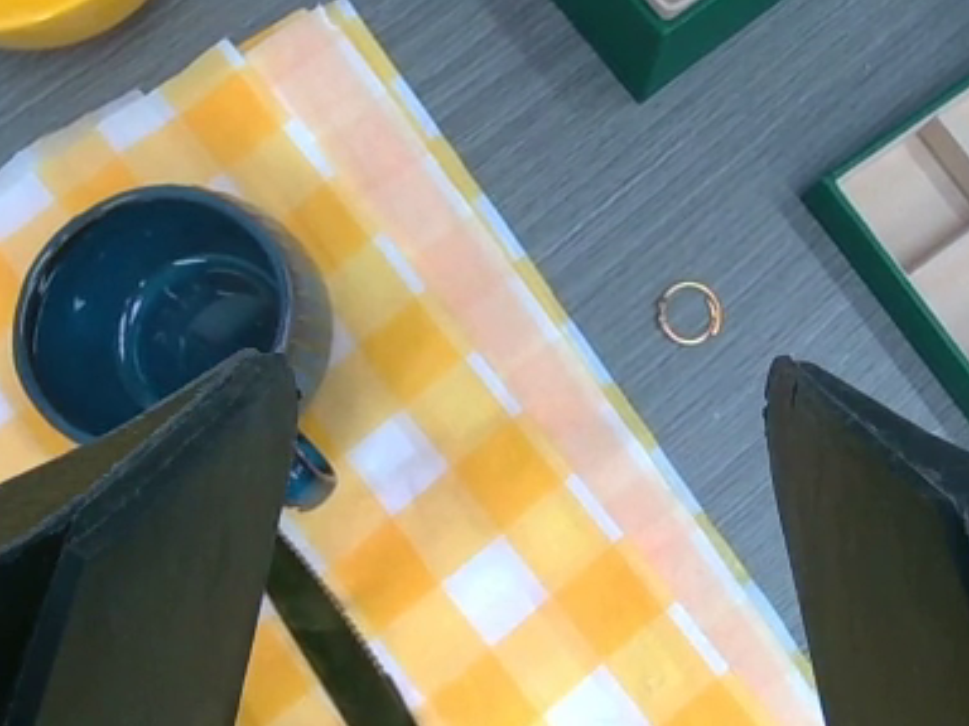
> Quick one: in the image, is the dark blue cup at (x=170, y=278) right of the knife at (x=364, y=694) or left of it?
left
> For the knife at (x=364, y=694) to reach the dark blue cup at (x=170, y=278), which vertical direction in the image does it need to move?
up
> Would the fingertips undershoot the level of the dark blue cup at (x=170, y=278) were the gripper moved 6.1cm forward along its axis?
yes
